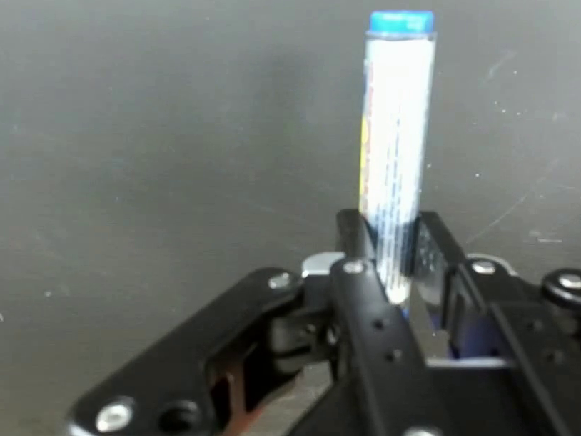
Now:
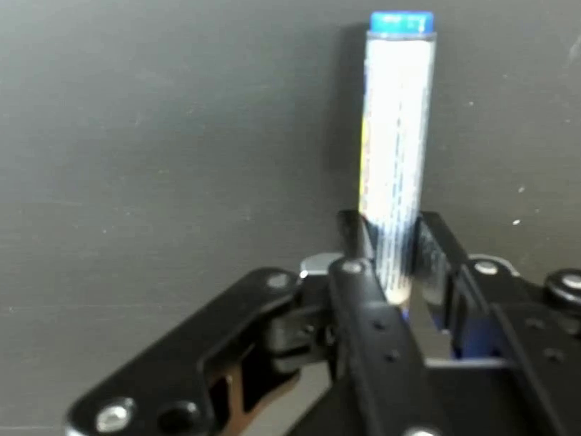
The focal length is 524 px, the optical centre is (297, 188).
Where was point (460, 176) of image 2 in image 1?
hidden
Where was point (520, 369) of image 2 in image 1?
on the gripper
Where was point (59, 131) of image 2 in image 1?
[103, 0]
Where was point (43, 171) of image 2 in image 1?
[80, 27]
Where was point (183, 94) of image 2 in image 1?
[204, 5]
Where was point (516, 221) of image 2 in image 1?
hidden
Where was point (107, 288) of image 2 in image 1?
[94, 138]
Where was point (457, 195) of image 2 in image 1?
hidden
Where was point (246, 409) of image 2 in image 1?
on the gripper
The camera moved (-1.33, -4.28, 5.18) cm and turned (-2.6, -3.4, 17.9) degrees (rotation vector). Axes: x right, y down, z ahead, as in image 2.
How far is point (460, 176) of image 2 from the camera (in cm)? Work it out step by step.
In image 1: hidden, so can't triangulate
Estimated depth ≈ 18.7 cm
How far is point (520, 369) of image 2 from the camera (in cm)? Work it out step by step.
In image 1: it moves with the camera, so can't triangulate
Estimated depth ≈ 8.9 cm
